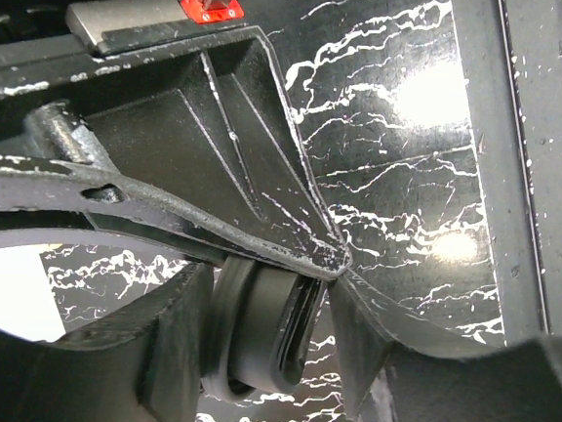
1. Is it more than 31 cm from the camera to the spot at pixel (341, 109)?
Yep
2. Report the depth value at the spot at pixel (26, 406). Give it in cm. Answer in a sentence.
Judging by eye, the spot at pixel (26, 406) is 3.1 cm from the camera.
3. Report the point-to-point distance between the spot at pixel (341, 109) and the spot at pixel (402, 135). Give it in cm. Answer in a sentence.
A straight line from the spot at pixel (341, 109) to the spot at pixel (402, 135) would be 7.2 cm long.
4. Does the gap between the lens and the spot at pixel (402, 135) exceed 20 cm?
Yep
5. Which is nearer to us in this shot, the spot at pixel (335, 7) or the spot at pixel (137, 180)? Answer in a sentence.
Between the spot at pixel (335, 7) and the spot at pixel (137, 180), the one closer to the camera is the spot at pixel (137, 180).
6. What's the 3D distance the spot at pixel (335, 7) to the spot at pixel (323, 117)? Give it in cm. Answer in a sentence.
A straight line from the spot at pixel (335, 7) to the spot at pixel (323, 117) would be 11.6 cm long.
7. Checking: how far is the spot at pixel (249, 361) from the spot at pixel (137, 180)? Give it in cm. Answer in a sentence.
The Euclidean distance from the spot at pixel (249, 361) to the spot at pixel (137, 180) measures 6.8 cm.
8. Which of the spot at pixel (323, 117) or the spot at pixel (249, 361) is the shorter distance from the camera? Answer in a sentence.
Looking at the spot at pixel (323, 117) and the spot at pixel (249, 361), what sits nearer the lens is the spot at pixel (249, 361).
